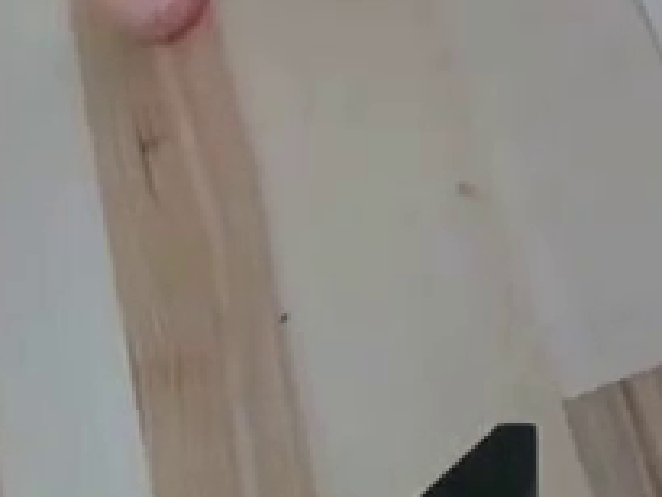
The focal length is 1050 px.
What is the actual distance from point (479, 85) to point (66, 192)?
10.4 centimetres

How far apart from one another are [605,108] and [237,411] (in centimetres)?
10.2

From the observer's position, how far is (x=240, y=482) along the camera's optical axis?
22.5 centimetres

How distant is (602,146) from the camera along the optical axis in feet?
0.706

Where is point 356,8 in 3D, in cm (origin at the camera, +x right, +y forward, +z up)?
(0.7, 25.2, 5.7)

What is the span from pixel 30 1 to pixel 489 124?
0.441 ft

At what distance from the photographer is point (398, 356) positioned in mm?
219

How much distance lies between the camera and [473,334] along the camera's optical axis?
21.4 centimetres

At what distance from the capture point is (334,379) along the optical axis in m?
0.223

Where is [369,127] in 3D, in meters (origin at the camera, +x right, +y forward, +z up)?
(0.010, 0.240, 0.027)

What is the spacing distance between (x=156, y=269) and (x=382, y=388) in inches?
2.51

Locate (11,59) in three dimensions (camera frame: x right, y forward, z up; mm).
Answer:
(-79, 290, 48)

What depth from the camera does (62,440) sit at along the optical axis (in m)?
0.246

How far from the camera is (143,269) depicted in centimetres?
25.2

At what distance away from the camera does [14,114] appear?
0.283 metres

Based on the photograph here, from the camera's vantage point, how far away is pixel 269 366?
0.230m

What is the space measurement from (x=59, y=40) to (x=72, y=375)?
0.294ft
